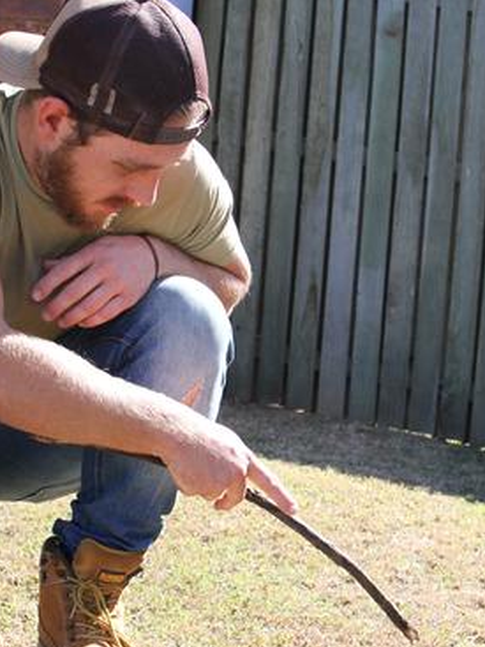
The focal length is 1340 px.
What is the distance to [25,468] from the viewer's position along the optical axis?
2.46 meters

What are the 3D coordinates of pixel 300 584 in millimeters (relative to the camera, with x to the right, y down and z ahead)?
(125, 569, 2992)

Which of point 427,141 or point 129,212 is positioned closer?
point 129,212

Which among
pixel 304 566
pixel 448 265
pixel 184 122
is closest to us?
pixel 184 122

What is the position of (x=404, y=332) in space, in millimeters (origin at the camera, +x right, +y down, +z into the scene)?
(626, 31, 5277)

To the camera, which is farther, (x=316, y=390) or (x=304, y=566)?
(x=316, y=390)

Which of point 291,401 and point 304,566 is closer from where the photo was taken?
point 304,566

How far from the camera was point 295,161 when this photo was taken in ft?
17.6

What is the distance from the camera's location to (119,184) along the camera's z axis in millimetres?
2137

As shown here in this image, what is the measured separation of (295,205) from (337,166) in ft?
0.75

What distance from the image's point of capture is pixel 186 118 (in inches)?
80.7

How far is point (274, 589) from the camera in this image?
9.61 ft

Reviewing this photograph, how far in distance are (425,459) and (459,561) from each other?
138cm

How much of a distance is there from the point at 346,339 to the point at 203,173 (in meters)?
2.93

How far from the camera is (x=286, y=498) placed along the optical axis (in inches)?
80.6

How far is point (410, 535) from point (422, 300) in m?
1.77

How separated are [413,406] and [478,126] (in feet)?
3.64

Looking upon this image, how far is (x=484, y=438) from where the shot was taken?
5.22 m

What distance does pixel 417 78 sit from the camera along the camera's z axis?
206 inches

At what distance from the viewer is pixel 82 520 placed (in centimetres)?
237

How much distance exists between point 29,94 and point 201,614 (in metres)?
1.14

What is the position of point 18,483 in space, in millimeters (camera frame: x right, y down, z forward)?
(-419, 300, 2502)

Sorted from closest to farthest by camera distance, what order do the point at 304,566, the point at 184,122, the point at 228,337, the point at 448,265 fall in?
the point at 184,122
the point at 228,337
the point at 304,566
the point at 448,265
